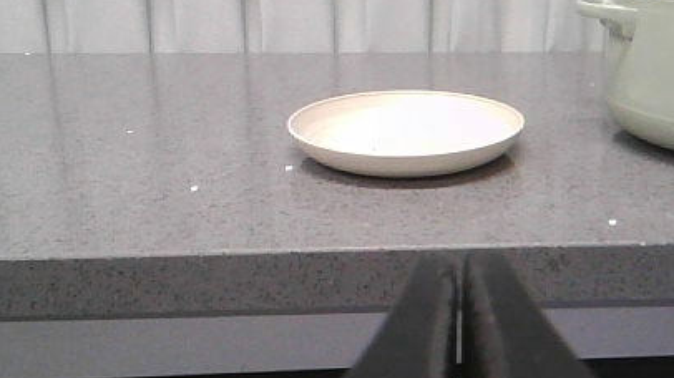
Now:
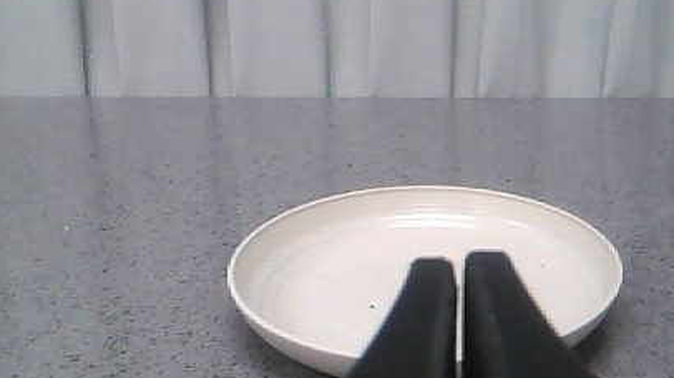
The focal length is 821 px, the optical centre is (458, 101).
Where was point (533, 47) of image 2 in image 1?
[491, 14]
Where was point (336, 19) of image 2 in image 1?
out of view
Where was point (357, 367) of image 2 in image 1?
on the gripper
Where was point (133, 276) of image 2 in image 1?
[221, 140]
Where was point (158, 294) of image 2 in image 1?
[239, 147]
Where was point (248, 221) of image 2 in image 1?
[288, 116]
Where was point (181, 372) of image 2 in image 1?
[263, 175]
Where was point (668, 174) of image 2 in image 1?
[577, 93]
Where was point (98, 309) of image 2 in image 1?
[204, 153]
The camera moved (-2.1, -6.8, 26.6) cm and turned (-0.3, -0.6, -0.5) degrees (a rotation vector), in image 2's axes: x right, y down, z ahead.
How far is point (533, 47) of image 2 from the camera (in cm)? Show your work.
Match in image 1: (491, 14)
Lens distortion: small
Without the rotation = (491, 14) rotated by (0.3, 0.6, 0.5) degrees = (500, 10)
Shift in y = 10 - 47 = -37 px
Pixels from centre = 10 - 101 = -91 px
Depth = (focal length * move down - pixels from centre * move ahead) / shift = (821 * (-6.8) - (-91) * 26.6) / (-37) = (-5582.8 - (-2420.6)) / (-37) = -3162.2 / (-37) = 85.5 cm
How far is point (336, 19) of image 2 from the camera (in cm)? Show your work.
Match in image 1: out of view, so can't triangulate
Estimated depth ~ 84.8 cm
